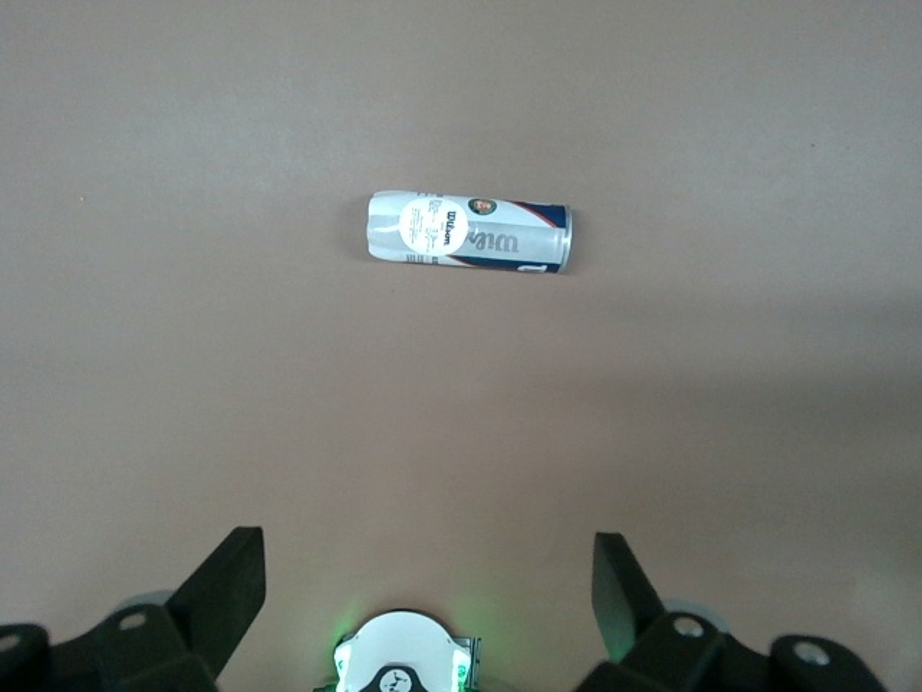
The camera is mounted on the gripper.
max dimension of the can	8.3 inches
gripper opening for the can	2.8 inches
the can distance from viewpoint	22.7 inches
